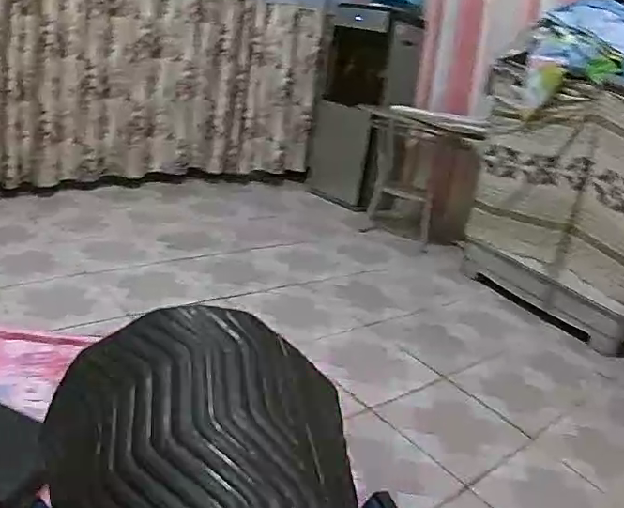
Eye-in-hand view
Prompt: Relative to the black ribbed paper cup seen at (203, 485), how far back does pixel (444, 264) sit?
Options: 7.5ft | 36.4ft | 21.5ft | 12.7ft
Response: 7.5ft

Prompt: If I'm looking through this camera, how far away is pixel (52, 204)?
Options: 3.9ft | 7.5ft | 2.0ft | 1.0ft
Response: 7.5ft

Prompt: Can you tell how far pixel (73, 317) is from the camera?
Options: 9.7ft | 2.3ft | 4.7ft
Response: 4.7ft

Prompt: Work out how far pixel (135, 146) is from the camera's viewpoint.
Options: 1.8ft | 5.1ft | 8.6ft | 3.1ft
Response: 8.6ft

